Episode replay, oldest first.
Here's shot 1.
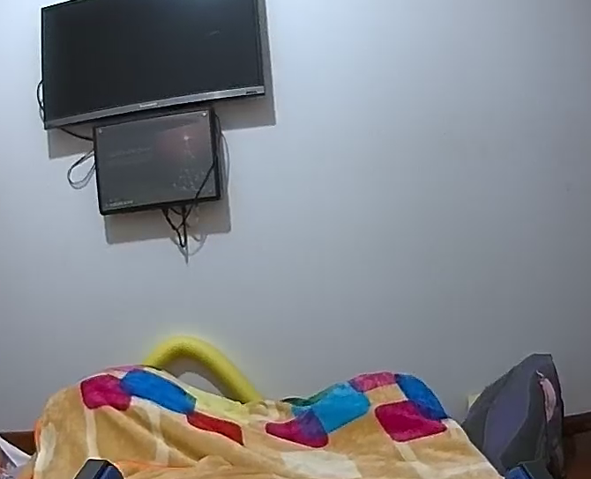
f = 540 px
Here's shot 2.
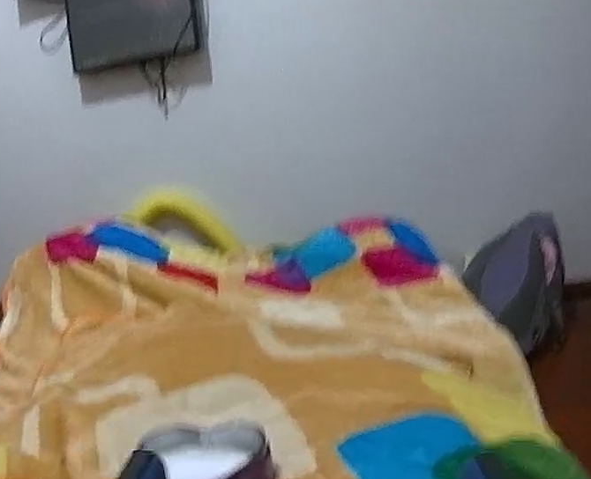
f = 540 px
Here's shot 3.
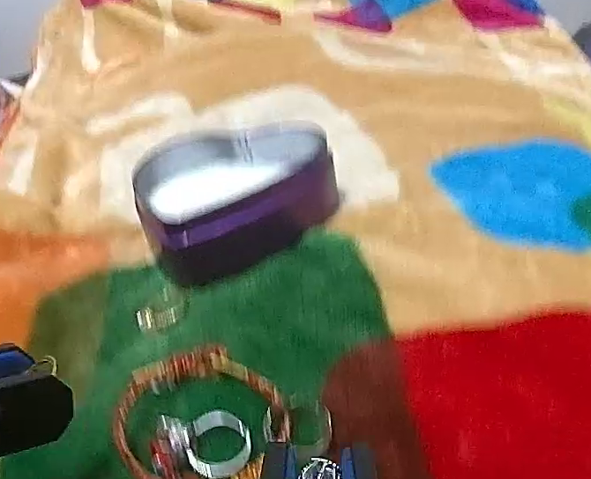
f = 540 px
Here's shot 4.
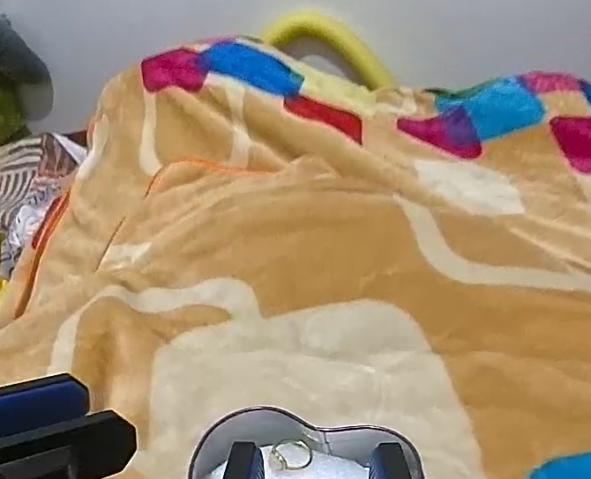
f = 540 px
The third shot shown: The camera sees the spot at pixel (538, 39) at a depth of 0.6 metres.
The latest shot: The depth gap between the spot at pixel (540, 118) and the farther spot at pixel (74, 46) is 0.9 metres.
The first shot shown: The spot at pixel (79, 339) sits 1.7 metres from the camera.
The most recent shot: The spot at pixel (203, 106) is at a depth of 0.6 metres.
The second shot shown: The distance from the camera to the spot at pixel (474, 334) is 0.7 metres.
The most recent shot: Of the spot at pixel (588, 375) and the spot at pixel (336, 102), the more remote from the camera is the spot at pixel (336, 102).
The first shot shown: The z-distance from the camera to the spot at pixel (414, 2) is 1.7 metres.
